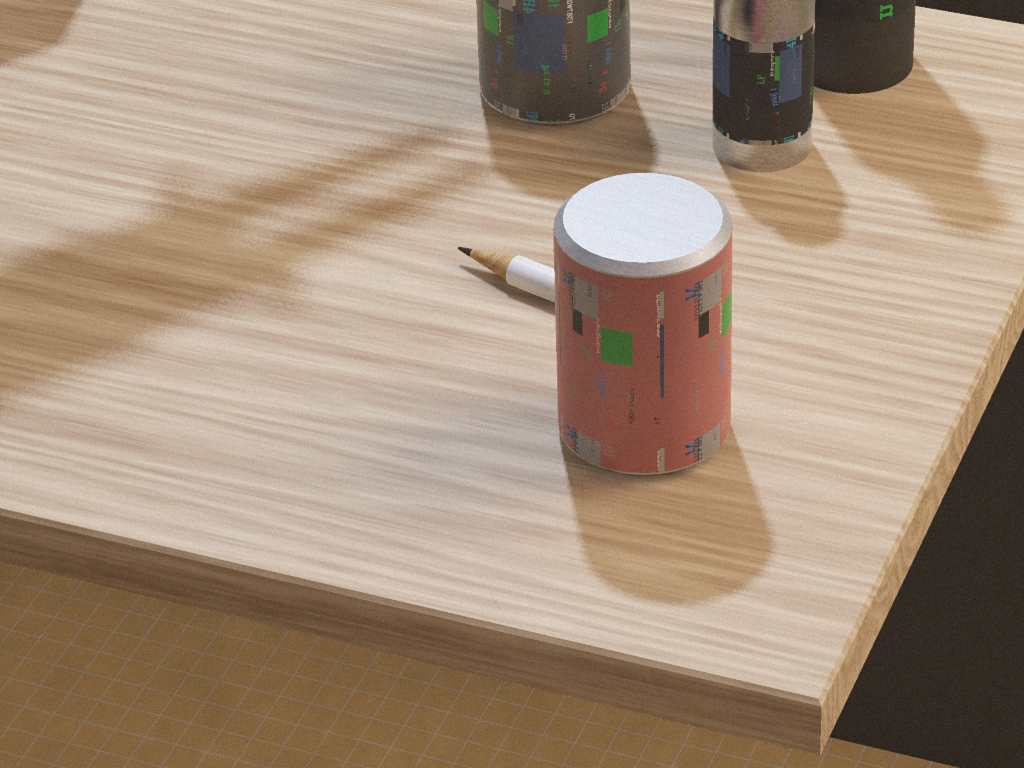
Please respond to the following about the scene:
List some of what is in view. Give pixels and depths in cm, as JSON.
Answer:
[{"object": "can", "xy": [643, 323], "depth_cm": 152.1}]

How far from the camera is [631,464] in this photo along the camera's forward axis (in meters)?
1.56

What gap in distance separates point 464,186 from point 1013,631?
89.6 cm

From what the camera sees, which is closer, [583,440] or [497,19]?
[583,440]

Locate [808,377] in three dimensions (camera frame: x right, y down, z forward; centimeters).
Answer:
(13.0, -0.3, 162.7)

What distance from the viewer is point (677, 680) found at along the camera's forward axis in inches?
58.16

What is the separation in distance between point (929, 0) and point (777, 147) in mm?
548

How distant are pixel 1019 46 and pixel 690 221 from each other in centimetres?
37.3

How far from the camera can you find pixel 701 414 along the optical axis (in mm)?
1559

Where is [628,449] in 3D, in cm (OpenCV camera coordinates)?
(4.9, 2.7, 156.1)

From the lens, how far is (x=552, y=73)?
177.4 cm

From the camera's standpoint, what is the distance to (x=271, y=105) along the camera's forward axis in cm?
181.8

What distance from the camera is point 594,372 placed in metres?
1.54

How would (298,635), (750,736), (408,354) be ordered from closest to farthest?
1. (750,736)
2. (408,354)
3. (298,635)

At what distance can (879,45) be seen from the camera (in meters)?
1.80

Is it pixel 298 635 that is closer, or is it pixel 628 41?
pixel 628 41

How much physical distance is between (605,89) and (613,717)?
964 mm

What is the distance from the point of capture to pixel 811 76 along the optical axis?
1.75 meters
